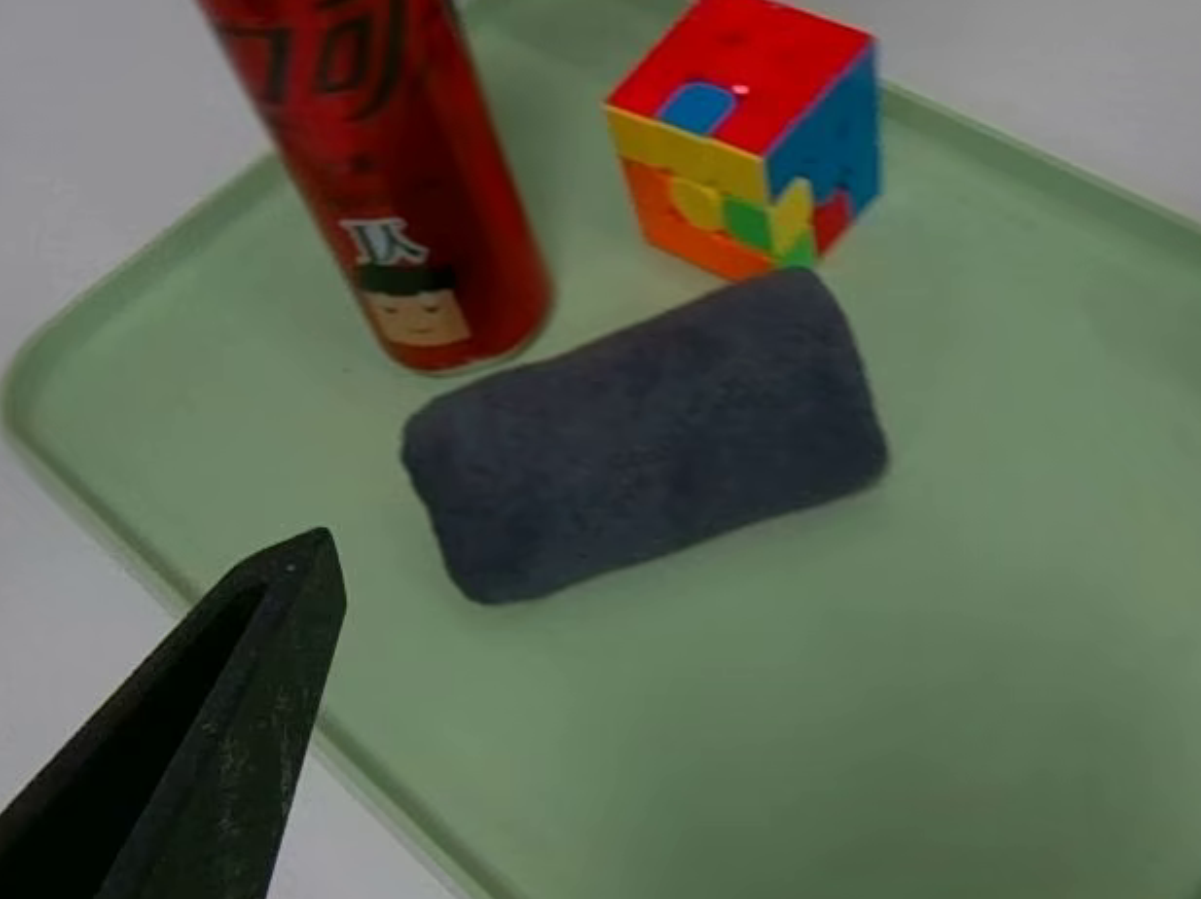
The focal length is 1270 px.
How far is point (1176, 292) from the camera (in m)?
0.358
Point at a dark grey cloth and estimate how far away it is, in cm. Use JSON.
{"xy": [678, 432], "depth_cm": 31.0}
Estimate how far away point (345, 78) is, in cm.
29.1
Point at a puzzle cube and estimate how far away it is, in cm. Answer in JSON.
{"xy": [748, 106], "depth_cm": 33.9}
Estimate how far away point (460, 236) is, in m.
0.337
